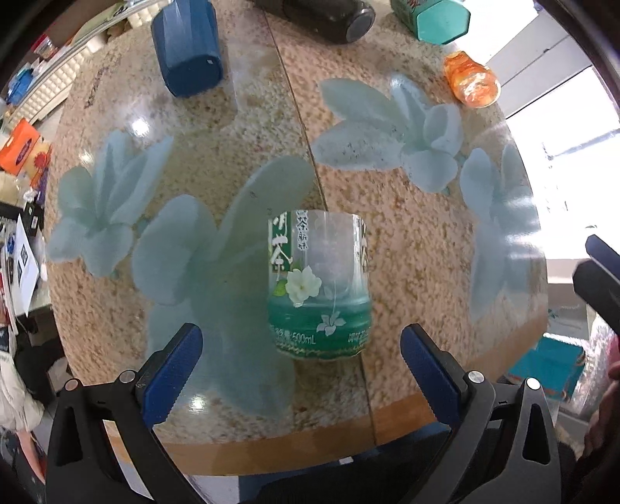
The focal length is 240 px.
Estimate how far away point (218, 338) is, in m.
0.174
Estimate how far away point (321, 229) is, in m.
0.117
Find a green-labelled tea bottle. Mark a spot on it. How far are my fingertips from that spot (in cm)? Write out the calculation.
Where the fingertips would meet: pixel (304, 319), depth: about 13.1 cm
Green-labelled tea bottle: pixel (320, 287), depth: about 11.6 cm
Ahead = object depth - fingertip depth = 11.6 - 13.1 = -1.5 cm
Right of the fingertips: about 0.8 cm
Down from the fingertips: about -2.0 cm
Straight-line distance = sqrt(ahead^2 + right^2 + down^2) = sqrt((-1.5)^2 + 0.8^2 + (-2.0)^2) = 2.6 cm
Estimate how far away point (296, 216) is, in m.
0.119
